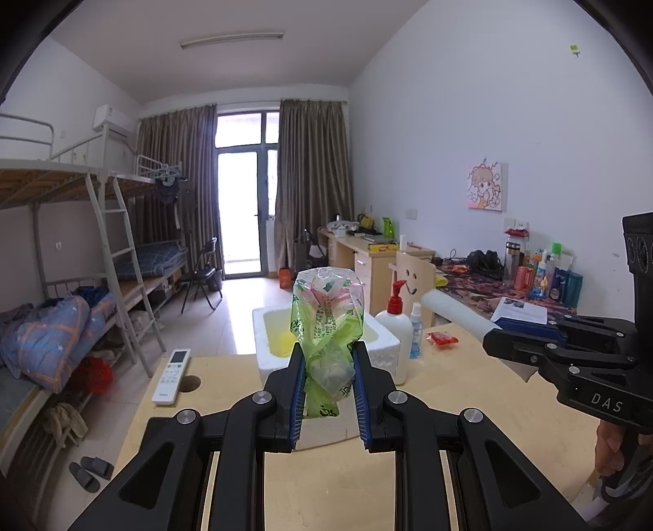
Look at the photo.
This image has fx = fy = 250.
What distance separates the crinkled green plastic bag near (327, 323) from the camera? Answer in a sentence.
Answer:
The crinkled green plastic bag near (327, 323) sits about 0.12 meters away.
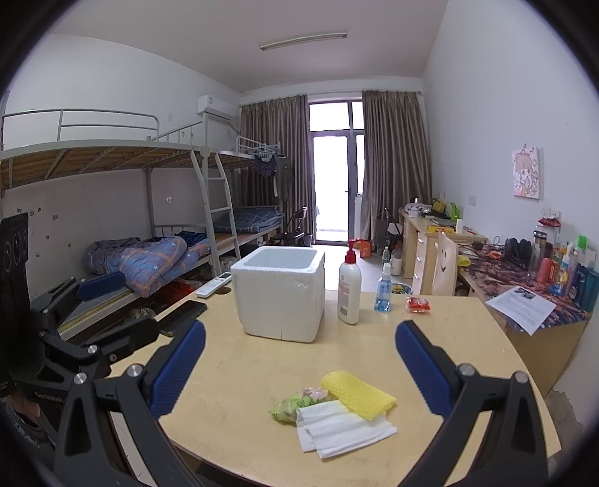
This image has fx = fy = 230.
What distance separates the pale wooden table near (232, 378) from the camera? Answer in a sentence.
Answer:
The pale wooden table near (232, 378) sits about 0.36 meters away.
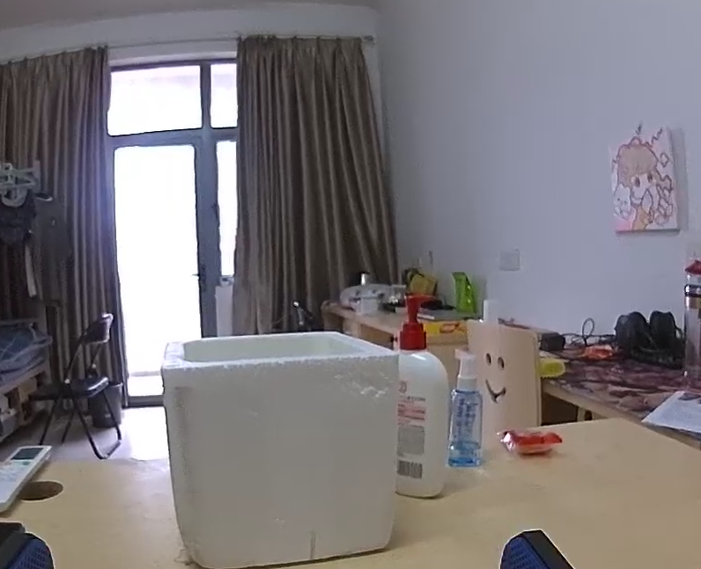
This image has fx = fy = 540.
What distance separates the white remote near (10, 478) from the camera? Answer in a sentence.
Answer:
The white remote near (10, 478) sits about 0.47 meters away.
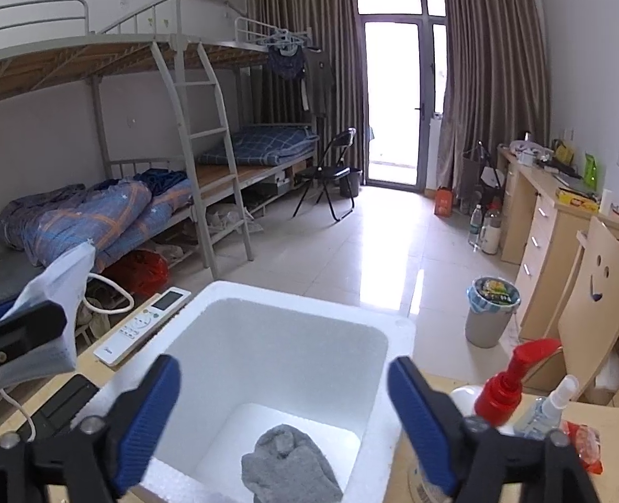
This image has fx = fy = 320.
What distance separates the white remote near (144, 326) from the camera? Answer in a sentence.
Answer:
The white remote near (144, 326) sits about 0.42 meters away.
